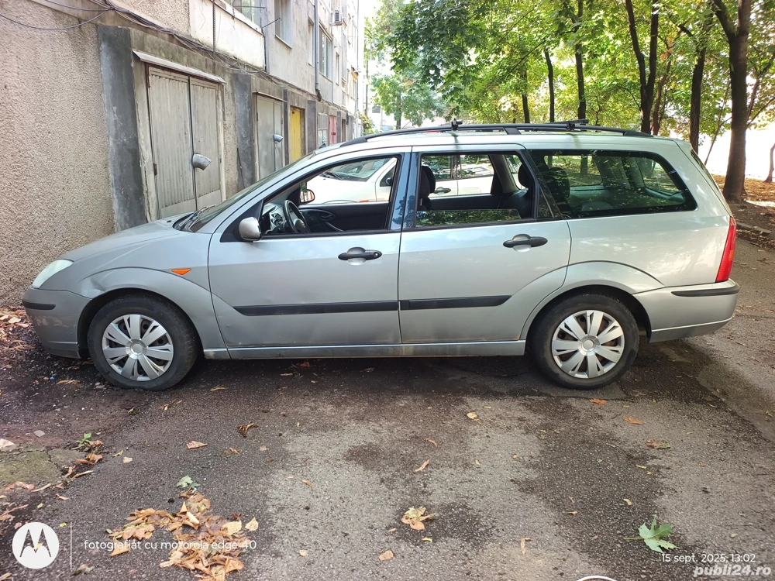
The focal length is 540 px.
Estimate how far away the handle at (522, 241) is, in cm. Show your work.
Opposite edges: (503, 242), (547, 241)
Physical size ≈ 23.9 cm
Apparent size = √((547 − 503)² + (242 − 241)²) = 44 px
Distance = focal length × physical size / apparent size = 540 × 23.9 / 44 = 293.3 cm
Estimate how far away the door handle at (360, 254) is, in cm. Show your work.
Opposite edges: (338, 255), (381, 254)
Physical size ≈ 24.1 cm
Apparent size = √((381 − 338)² + (255 − 254)²) = 43 px
Distance = focal length × physical size / apparent size = 540 × 24.1 / 43 = 302.7 cm
